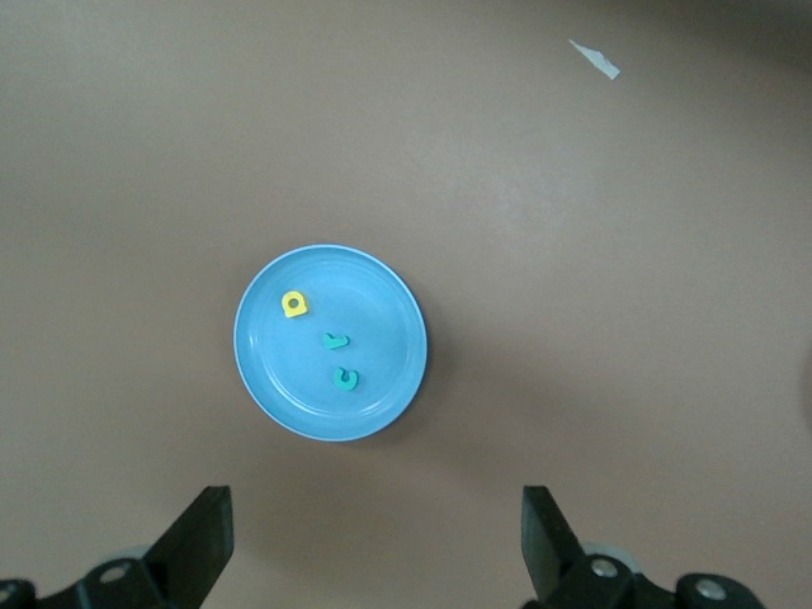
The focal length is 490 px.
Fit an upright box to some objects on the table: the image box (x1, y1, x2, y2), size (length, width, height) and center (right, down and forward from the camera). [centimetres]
1. blue plate: [233, 245, 428, 442], [19.3, 19.2, 2.2], [-7.7, 4.0, 50.3] cm

